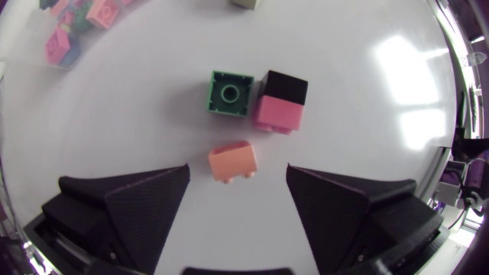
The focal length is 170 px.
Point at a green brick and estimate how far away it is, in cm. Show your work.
Location: (230, 91)
Edges: (210, 91), (250, 97)
Size in the image = sqrt((250 - 210)^2 + (97 - 91)^2) = 40 px
Real size ≈ 3.1 cm
Distance = focal length * real size / size in the image = 170 * 3.1 / 40 = 13.2 cm
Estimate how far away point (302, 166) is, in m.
0.151
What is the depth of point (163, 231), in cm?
7.5
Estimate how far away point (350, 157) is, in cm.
15.4
